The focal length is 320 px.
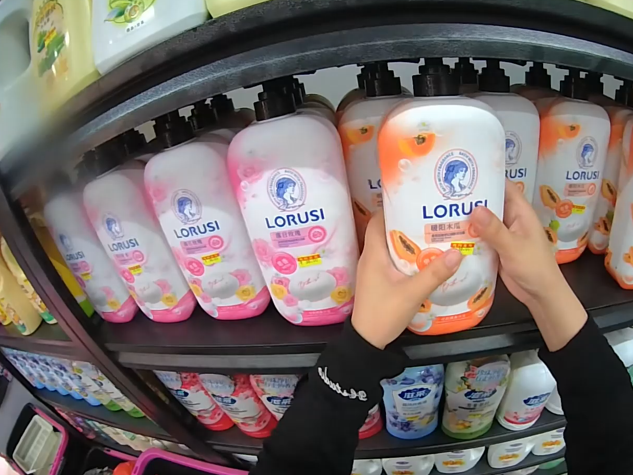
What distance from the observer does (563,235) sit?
31.0 centimetres

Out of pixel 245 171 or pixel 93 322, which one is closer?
pixel 245 171

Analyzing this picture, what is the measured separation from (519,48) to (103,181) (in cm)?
39.5

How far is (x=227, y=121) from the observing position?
14.23 inches

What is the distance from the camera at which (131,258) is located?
34.6 cm

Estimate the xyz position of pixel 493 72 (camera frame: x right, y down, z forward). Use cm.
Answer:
(17.2, -17.5, 25.9)

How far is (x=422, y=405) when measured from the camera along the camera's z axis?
433 millimetres

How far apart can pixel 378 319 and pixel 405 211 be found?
92 millimetres

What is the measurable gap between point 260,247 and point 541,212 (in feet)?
1.05

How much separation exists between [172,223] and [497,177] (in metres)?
0.31

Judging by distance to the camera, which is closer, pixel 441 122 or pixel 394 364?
pixel 441 122

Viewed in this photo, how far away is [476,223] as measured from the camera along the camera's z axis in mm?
224

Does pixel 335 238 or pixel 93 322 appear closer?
pixel 335 238

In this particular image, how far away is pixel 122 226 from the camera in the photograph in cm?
32.6

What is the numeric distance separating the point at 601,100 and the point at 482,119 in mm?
232

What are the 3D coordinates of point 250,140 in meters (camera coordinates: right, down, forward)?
(-0.057, -0.082, 0.260)

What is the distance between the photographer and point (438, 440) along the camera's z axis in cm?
49.2

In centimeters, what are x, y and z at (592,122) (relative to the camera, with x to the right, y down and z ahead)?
(30.2, -14.4, 24.6)

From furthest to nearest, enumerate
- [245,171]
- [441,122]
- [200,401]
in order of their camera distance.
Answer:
[200,401] → [245,171] → [441,122]

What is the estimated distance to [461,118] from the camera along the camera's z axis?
0.650 feet

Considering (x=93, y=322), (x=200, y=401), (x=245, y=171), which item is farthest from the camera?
(x=200, y=401)

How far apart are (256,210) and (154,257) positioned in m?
0.17

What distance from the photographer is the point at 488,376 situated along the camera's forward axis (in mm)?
365
